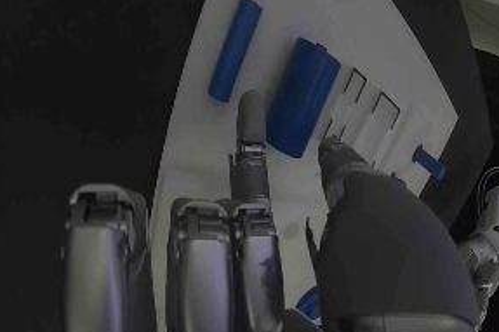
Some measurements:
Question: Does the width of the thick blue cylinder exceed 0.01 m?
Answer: yes

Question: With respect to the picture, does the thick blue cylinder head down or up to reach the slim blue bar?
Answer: up

